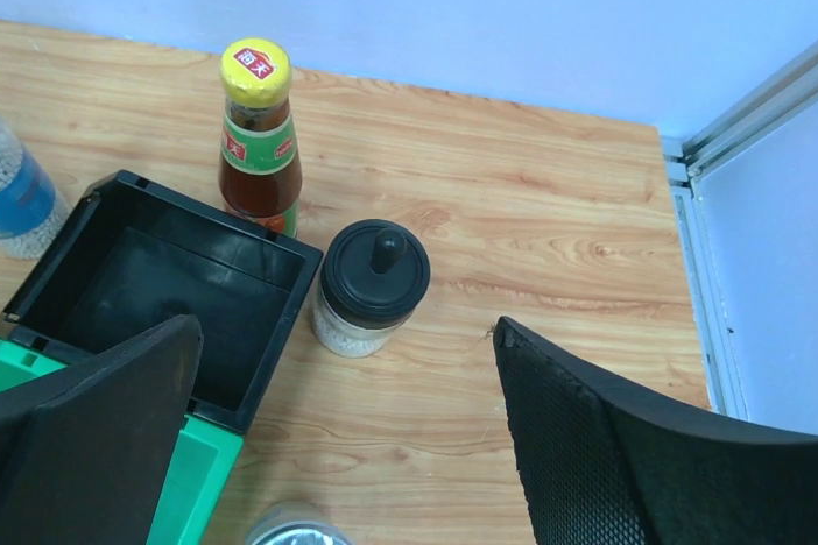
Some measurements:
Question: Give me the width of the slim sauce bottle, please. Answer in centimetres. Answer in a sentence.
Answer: To fit around the slim sauce bottle, the fingers should spread 3.8 cm.

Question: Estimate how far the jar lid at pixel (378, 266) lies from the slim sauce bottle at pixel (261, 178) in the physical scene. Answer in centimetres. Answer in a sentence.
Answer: As the crow flies, the slim sauce bottle at pixel (261, 178) to the jar lid at pixel (378, 266) is 8.2 cm.

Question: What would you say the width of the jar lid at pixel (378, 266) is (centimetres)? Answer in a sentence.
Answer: To grasp the jar lid at pixel (378, 266), the gripper must open about 6.0 cm.

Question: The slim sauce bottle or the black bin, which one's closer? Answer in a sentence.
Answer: Weighing the black bin against the slim sauce bottle for camera distance, the nearer is the slim sauce bottle.

